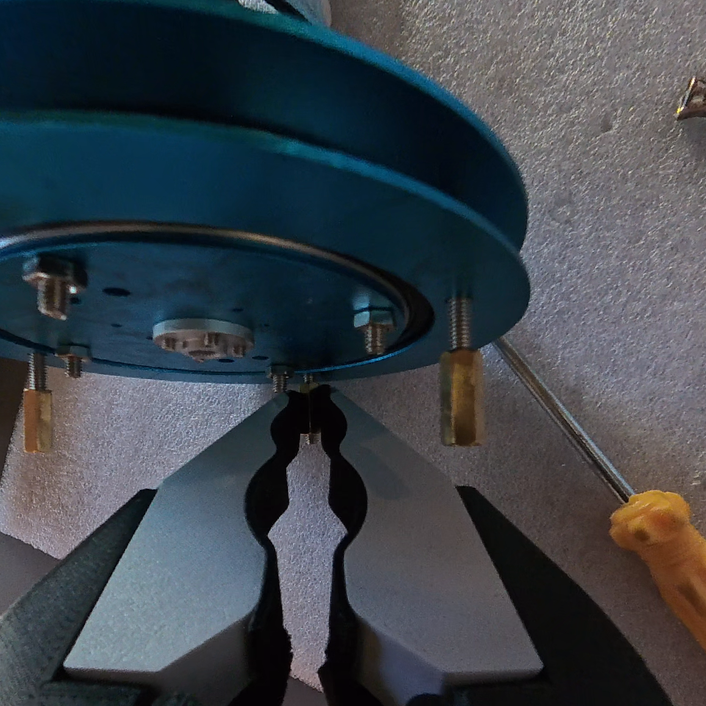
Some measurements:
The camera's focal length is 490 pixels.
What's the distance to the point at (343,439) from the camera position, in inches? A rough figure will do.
4 in.
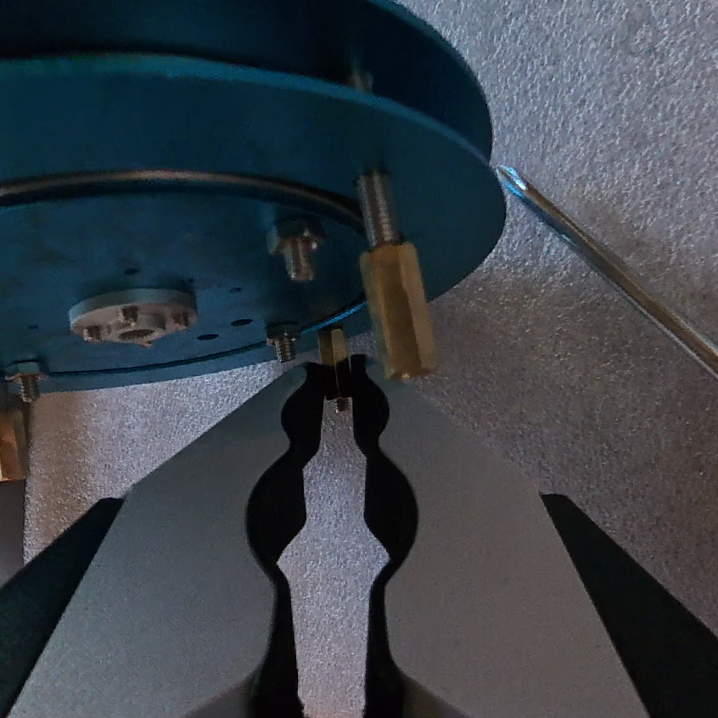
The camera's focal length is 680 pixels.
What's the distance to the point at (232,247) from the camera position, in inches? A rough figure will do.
4 in.
